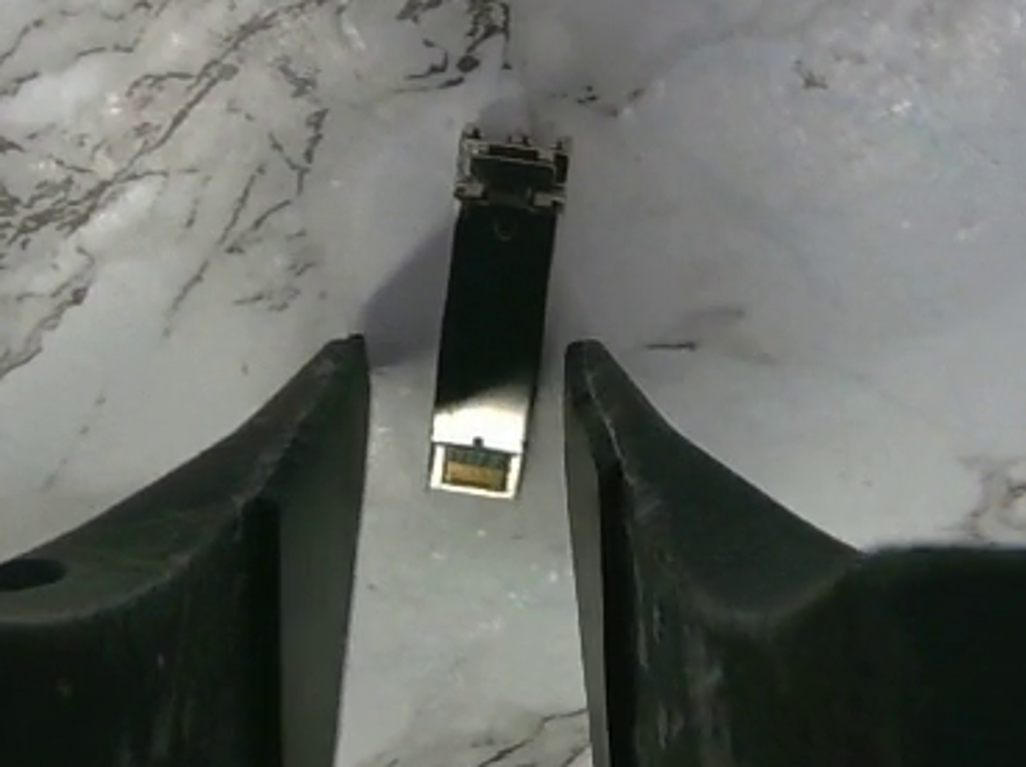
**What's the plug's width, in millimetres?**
13 mm

